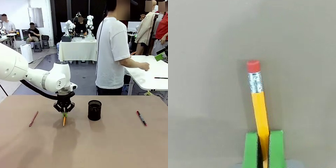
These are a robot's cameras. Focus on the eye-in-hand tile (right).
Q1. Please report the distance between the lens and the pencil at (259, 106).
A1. 14 cm.

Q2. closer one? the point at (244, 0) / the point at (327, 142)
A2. The point at (244, 0).

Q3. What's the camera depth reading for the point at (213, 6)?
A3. 13 cm.

